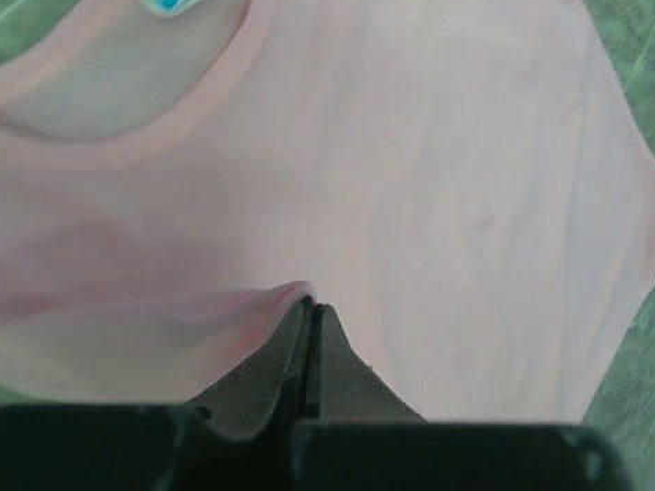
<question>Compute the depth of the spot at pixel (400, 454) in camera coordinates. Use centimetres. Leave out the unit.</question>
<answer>3.2</answer>
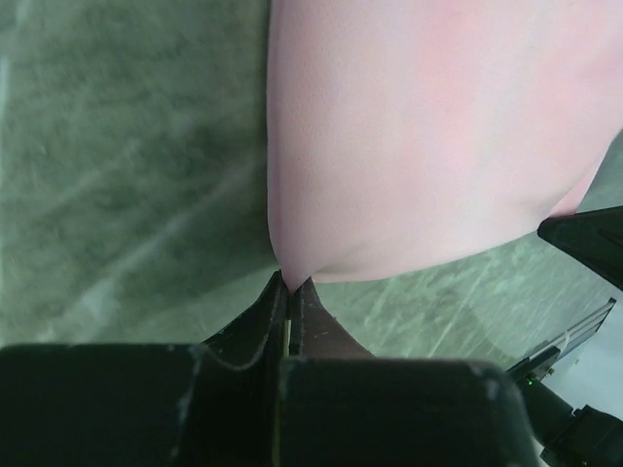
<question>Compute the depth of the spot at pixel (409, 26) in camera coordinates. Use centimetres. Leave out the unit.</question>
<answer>12.7</answer>
